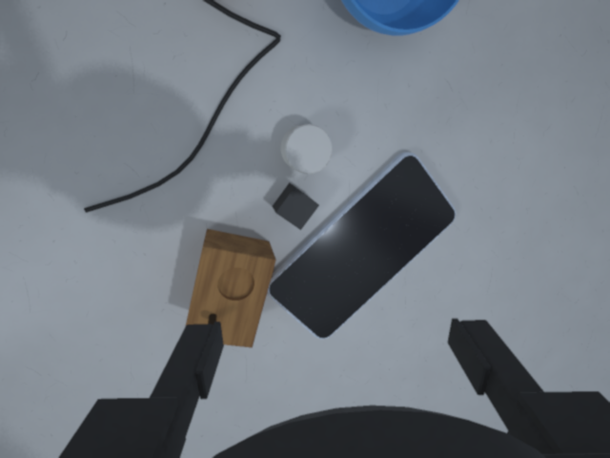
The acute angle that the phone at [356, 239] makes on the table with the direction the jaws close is 41°.
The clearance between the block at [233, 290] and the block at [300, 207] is 22mm.
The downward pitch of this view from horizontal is 70°.
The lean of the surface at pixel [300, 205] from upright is 90°.
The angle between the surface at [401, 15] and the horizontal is 37°.
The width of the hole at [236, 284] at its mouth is 22mm.
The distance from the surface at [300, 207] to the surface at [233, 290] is 68mm.
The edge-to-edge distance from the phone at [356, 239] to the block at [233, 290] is 5mm.
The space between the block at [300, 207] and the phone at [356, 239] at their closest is 17mm.
